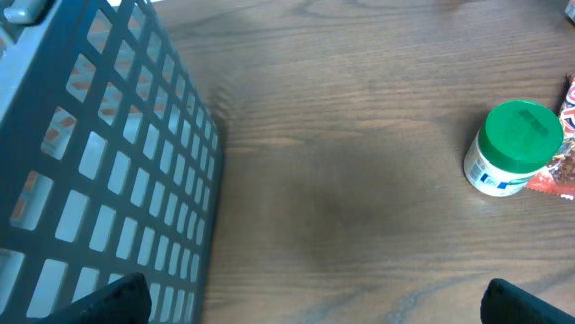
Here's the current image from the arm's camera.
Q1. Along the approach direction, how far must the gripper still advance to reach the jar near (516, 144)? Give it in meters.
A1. About 0.201 m.

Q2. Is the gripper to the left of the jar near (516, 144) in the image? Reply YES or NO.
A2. YES

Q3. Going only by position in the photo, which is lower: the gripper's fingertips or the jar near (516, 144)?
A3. The gripper's fingertips.

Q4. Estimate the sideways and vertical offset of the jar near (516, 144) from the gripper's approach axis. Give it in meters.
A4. 0.172 m to the right / 0.025 m down.

